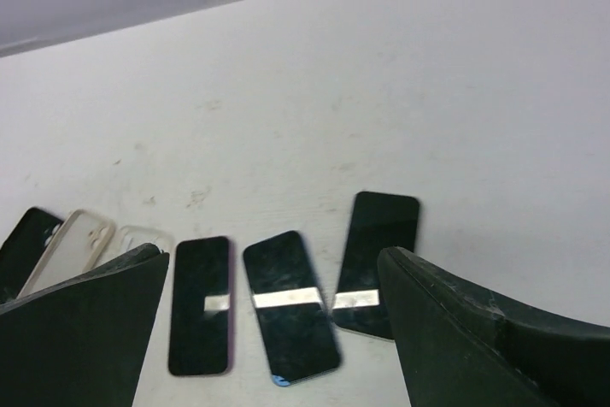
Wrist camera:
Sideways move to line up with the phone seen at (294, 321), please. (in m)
right by 0.020 metres
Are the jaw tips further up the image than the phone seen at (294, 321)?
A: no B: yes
B
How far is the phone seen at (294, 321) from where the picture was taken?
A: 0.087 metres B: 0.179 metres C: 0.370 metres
C
